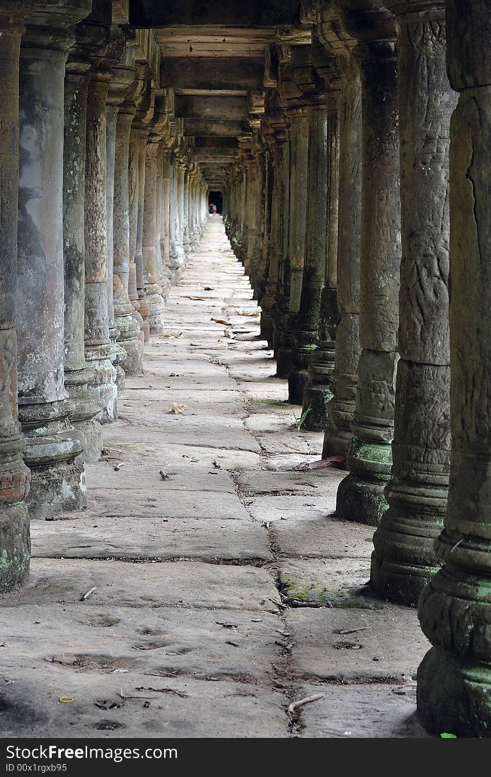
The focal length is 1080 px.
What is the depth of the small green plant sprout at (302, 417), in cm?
988.3
